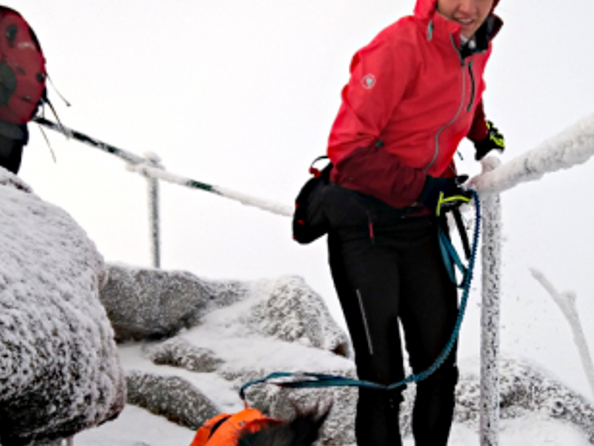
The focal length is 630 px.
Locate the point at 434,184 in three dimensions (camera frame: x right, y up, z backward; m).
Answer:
(0.52, 0.14, -2.31)

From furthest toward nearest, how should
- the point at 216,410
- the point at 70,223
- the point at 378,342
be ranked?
1. the point at 216,410
2. the point at 70,223
3. the point at 378,342

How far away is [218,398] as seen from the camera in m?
4.95

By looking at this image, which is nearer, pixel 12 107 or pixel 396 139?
pixel 396 139

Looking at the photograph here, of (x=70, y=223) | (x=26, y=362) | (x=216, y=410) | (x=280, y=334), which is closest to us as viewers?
(x=26, y=362)

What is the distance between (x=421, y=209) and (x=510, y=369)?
3.49 m

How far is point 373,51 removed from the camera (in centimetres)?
230

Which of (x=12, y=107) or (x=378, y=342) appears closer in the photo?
(x=378, y=342)

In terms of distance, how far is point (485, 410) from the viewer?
7.70 feet

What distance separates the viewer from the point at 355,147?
7.45 ft

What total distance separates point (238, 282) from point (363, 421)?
15.1 ft

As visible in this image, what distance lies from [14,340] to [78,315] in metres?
0.38

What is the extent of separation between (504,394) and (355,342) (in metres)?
3.28

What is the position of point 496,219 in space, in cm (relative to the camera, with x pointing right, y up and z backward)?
(79, 2, -239)

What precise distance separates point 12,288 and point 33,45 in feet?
8.86

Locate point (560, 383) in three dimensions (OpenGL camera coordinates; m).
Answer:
(2.33, -1.41, -5.27)

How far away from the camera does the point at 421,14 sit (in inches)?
93.9

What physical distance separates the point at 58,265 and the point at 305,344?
12.8 feet

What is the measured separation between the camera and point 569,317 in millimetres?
2697

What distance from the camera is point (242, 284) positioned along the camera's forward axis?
22.2ft

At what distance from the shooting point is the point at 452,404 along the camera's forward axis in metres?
2.47

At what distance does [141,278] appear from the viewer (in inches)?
243
